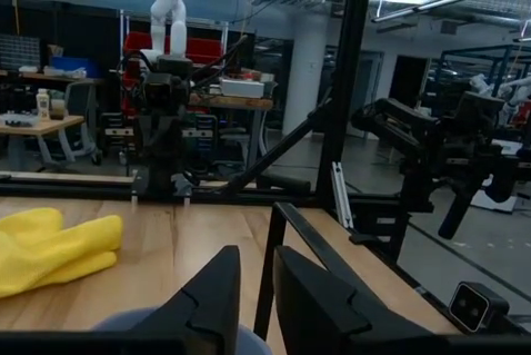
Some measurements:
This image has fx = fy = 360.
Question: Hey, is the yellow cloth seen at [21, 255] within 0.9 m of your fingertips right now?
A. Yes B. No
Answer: A. Yes

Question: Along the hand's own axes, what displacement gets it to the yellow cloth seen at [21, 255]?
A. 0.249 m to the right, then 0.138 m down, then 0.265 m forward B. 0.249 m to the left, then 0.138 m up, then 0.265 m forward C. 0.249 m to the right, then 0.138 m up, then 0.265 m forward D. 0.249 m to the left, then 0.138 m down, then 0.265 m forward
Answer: D. 0.249 m to the left, then 0.138 m down, then 0.265 m forward

